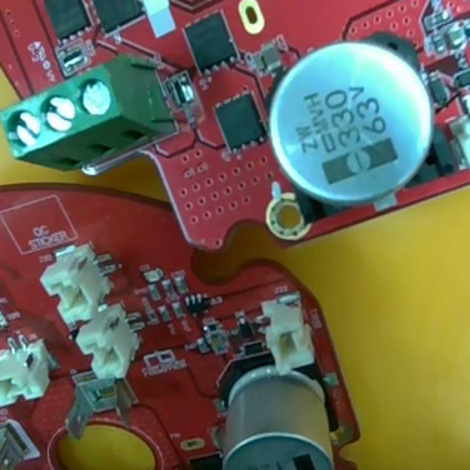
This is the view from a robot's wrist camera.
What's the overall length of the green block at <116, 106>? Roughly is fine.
2 centimetres
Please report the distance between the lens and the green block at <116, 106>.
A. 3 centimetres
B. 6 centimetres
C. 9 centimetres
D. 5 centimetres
B.
